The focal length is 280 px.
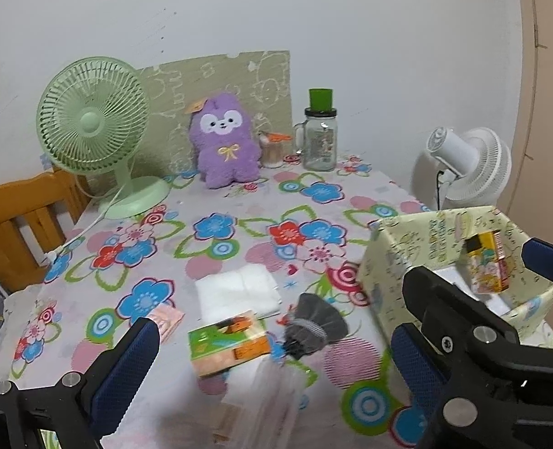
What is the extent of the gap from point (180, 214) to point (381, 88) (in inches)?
25.20

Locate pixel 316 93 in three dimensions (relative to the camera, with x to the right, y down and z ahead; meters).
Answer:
(0.085, -0.279, 0.545)

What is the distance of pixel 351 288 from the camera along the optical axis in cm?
32.5

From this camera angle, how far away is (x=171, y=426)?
189 mm

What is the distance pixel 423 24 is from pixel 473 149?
0.418 m

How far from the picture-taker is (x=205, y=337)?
239 millimetres

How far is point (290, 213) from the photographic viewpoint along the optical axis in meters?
0.477

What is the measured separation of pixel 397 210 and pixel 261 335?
14.01 inches

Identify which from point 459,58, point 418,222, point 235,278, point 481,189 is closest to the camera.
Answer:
point 418,222

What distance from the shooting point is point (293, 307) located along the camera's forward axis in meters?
0.307

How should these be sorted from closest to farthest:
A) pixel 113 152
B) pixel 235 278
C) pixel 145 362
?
pixel 145 362
pixel 235 278
pixel 113 152

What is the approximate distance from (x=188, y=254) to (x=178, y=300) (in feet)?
0.305

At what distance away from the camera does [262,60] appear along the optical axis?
0.595 m

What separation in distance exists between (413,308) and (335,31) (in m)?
0.733

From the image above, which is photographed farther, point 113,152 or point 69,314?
point 113,152

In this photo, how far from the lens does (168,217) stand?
0.493 meters

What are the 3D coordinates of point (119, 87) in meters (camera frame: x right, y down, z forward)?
(-0.255, -0.229, 0.366)

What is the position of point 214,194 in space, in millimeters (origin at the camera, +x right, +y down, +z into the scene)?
(-127, -63, 562)

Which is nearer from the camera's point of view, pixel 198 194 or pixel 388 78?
pixel 198 194

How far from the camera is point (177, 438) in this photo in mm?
179

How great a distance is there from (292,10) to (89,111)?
0.513 metres

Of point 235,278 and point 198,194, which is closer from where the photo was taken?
point 235,278

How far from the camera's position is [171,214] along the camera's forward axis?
0.500 meters
